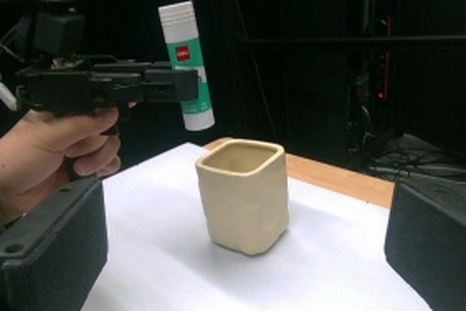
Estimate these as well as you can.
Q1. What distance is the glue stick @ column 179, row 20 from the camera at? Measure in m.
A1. 0.26

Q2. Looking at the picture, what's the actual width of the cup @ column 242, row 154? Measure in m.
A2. 0.09

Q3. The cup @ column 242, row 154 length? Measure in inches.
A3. 5

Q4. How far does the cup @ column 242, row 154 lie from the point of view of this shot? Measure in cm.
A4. 44

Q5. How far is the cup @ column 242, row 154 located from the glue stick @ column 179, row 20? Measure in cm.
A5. 20

